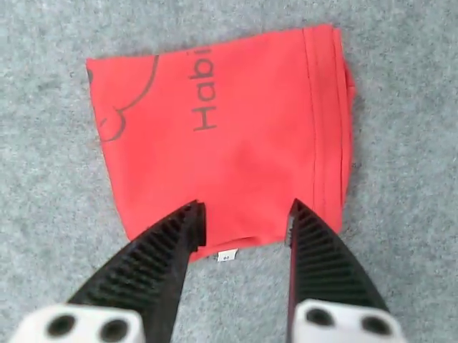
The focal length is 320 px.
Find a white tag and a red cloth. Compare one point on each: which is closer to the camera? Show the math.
White tag: at (227, 255), depth: about 25.5 cm
Red cloth: at (237, 125), depth: about 21.7 cm
Compare the depths: 21.7 < 25.5
Closer: red cloth
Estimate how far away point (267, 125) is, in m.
0.215
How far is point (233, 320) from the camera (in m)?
0.263
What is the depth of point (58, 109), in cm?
23.9
